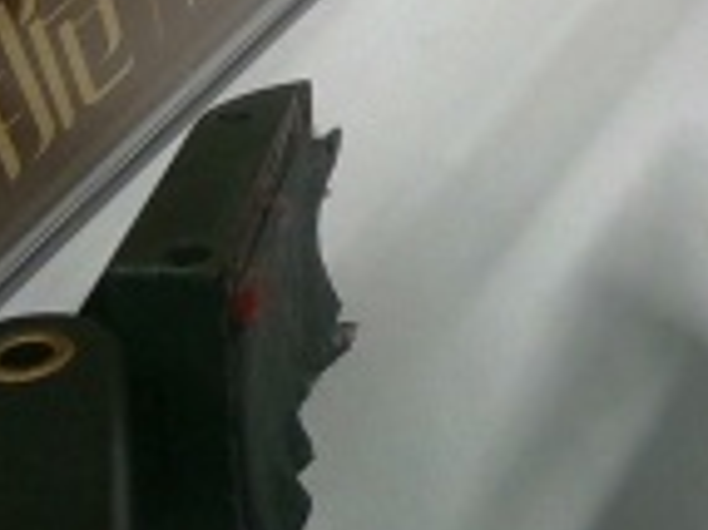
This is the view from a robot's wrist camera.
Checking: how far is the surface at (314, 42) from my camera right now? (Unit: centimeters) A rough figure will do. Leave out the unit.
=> 13
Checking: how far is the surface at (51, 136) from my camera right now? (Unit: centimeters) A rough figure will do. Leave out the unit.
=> 10
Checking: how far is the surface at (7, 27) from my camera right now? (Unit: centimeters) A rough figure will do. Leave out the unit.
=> 9
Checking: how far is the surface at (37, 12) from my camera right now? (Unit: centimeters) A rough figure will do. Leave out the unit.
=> 9
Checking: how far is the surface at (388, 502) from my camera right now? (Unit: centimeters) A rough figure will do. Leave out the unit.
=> 11
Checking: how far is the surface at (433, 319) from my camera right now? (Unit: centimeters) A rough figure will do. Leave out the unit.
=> 12
